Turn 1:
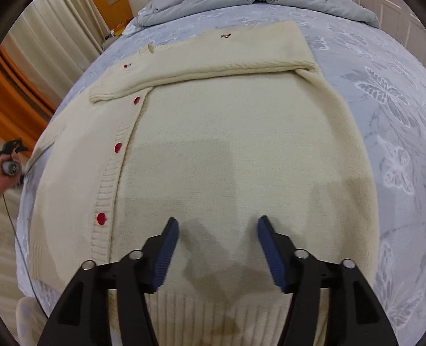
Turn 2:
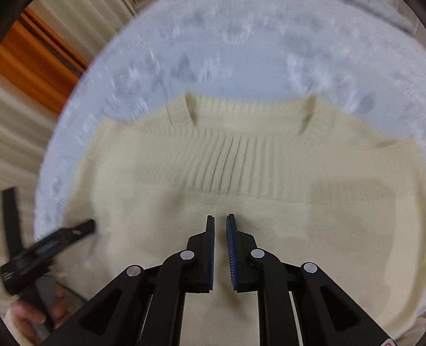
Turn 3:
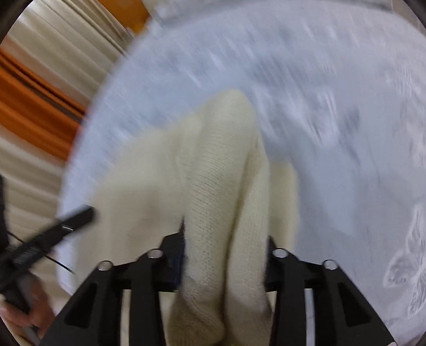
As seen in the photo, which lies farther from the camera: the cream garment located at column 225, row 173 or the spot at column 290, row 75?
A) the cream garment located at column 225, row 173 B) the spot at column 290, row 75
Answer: B
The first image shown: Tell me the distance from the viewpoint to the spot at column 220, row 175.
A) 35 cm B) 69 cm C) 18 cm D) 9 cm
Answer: C
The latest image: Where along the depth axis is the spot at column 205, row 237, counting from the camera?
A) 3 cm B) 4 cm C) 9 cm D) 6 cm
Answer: C
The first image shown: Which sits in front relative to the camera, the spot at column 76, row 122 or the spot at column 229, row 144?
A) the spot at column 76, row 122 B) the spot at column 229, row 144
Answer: B
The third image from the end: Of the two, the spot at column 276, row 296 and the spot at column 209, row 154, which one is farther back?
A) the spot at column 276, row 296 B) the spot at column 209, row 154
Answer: B
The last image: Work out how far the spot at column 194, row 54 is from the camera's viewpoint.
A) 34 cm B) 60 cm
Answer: A
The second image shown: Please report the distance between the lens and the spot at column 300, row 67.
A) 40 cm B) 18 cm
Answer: B
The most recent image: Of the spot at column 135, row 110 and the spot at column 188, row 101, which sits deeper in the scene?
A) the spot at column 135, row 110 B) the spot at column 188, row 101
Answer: A
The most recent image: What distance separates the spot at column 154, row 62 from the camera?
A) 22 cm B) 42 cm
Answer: B
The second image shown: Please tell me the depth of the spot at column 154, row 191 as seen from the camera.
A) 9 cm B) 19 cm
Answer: B
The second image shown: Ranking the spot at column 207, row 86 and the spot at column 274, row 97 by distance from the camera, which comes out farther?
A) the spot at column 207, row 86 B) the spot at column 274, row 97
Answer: A
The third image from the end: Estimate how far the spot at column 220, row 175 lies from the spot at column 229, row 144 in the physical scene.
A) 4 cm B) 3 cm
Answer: A
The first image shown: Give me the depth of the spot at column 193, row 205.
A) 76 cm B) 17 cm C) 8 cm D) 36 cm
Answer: B
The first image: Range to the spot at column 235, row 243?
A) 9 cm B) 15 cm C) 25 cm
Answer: B
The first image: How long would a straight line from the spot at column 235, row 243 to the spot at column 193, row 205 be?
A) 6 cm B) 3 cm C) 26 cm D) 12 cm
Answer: A
